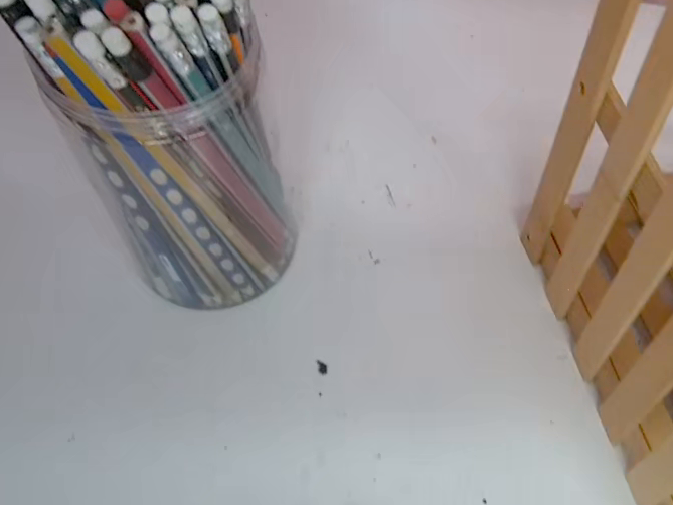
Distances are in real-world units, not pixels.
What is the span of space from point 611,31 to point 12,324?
331 mm

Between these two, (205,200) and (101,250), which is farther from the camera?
(101,250)

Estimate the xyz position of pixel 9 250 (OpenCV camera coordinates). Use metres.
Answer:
(-0.165, 0.000, 0.433)

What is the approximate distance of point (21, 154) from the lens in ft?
1.525

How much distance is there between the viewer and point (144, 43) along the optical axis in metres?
0.260

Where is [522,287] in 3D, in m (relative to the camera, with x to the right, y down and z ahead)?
(0.115, 0.020, 0.405)

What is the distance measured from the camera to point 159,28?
0.255m

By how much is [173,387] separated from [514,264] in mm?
200

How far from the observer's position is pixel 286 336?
1.306 ft

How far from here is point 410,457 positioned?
36.0 centimetres

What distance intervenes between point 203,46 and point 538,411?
24.0 cm

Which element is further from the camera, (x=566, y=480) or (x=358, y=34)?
(x=358, y=34)

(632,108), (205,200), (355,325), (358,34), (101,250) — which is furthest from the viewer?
(358,34)

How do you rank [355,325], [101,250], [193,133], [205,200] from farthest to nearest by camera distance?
[101,250] → [355,325] → [205,200] → [193,133]

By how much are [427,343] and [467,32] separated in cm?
24.6

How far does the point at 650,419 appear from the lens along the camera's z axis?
0.320 metres

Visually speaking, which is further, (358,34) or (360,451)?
(358,34)

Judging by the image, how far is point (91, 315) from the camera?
0.411 m

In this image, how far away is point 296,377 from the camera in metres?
0.386

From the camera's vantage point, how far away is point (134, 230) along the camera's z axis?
0.363 m

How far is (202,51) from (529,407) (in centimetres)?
23.5

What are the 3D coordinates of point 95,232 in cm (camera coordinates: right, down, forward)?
(-12.6, -1.0, 43.7)

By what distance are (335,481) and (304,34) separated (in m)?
0.299
